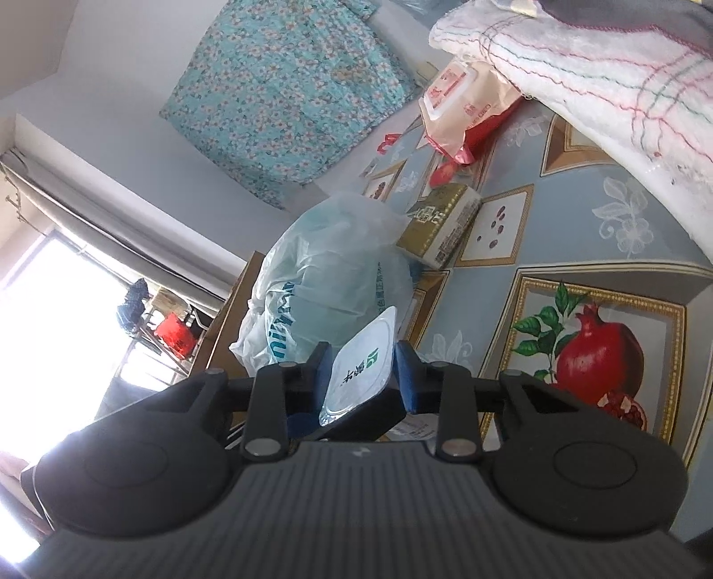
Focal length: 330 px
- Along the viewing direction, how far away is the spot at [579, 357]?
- 130 millimetres
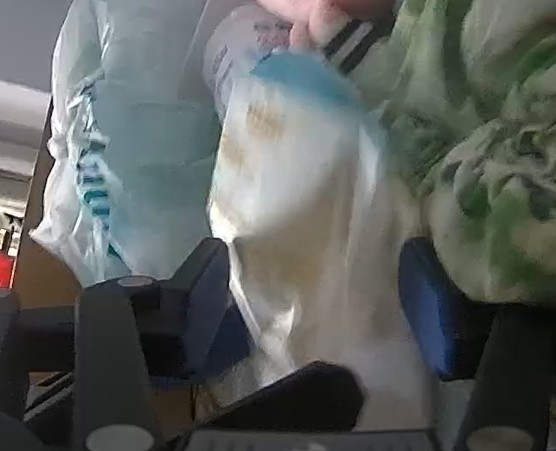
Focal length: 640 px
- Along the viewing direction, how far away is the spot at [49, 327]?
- 87 millimetres
